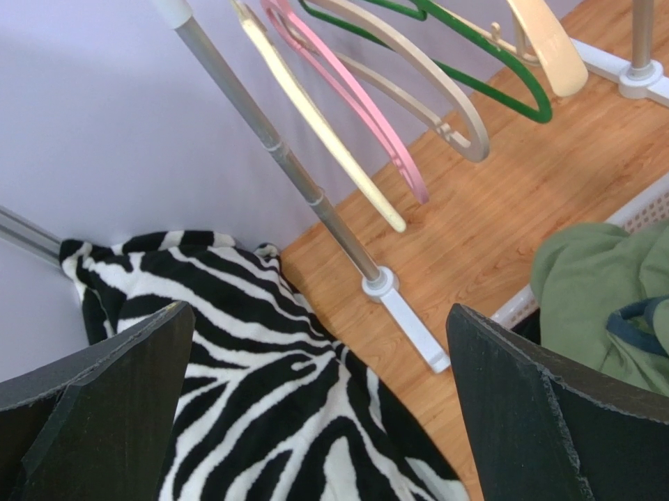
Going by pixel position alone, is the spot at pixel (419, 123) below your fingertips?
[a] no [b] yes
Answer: [a]
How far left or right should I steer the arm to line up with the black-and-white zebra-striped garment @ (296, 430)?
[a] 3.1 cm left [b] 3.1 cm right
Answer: [a]
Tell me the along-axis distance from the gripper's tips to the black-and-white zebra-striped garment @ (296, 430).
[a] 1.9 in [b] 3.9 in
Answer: [b]
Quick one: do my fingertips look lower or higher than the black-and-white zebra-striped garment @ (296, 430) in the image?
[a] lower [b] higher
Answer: [b]
